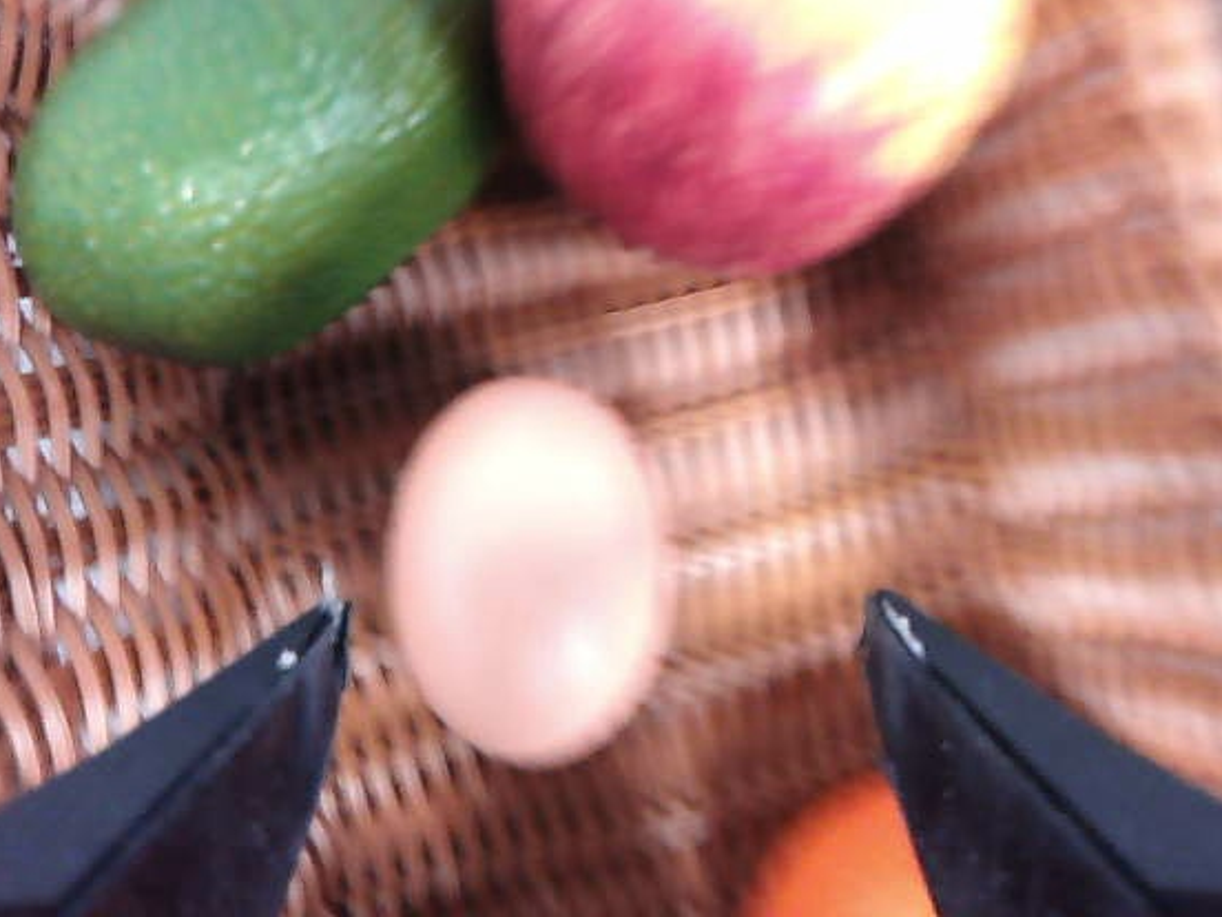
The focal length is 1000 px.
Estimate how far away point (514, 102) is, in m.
0.144
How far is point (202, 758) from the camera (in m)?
0.088
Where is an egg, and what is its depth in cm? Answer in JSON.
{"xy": [527, 568], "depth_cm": 14.5}
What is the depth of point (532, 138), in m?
0.145
